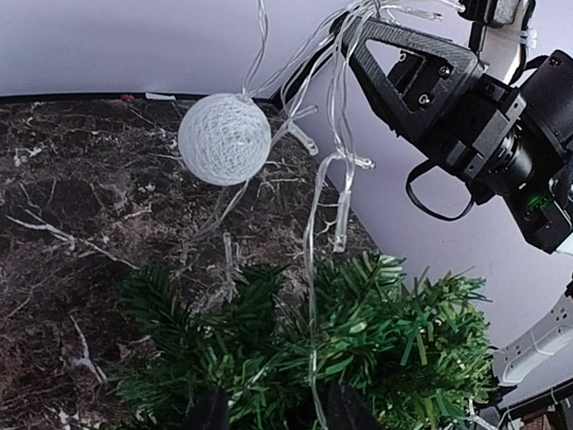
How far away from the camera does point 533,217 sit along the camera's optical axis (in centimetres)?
25.4

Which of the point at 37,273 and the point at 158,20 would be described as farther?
the point at 158,20

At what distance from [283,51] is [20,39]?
540mm

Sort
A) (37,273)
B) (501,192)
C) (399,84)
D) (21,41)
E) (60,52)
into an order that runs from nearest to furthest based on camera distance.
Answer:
(399,84) < (501,192) < (37,273) < (21,41) < (60,52)

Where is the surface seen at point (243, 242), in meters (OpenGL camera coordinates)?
(-0.061, -0.038, -0.512)

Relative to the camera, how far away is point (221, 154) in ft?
0.616

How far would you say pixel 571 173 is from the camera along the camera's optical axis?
0.228m

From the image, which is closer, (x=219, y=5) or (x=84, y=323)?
(x=84, y=323)

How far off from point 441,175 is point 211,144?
2.226 feet

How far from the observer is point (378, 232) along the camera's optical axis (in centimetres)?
84.6

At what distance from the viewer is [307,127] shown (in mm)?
898

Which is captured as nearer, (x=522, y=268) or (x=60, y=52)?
(x=60, y=52)

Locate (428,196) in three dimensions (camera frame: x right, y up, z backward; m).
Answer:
(0.318, 0.041, -0.772)

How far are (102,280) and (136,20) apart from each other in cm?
35.7

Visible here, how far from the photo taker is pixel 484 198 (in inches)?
10.98

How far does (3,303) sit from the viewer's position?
0.250 meters

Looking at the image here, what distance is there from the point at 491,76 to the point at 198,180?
0.420 metres

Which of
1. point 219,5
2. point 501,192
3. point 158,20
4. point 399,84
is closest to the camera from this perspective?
point 399,84

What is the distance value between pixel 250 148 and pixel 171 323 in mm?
125

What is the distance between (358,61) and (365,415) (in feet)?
0.537

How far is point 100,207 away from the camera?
383 mm

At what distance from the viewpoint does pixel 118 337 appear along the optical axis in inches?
12.36

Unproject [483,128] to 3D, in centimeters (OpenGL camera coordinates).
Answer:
(11.0, 4.7, -17.8)
